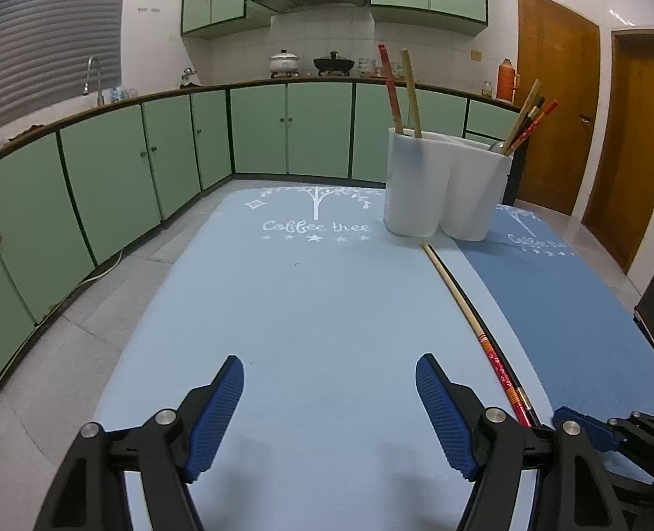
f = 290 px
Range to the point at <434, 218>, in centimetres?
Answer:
32.9 cm
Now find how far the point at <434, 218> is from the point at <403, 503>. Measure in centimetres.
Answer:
30.0 cm
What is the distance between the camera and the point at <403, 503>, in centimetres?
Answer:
10.7 cm
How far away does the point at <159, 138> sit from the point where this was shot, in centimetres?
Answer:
125.3 cm
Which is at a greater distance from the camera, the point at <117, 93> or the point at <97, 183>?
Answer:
The point at <117, 93>
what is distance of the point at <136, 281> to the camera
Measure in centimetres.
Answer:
106.8 cm
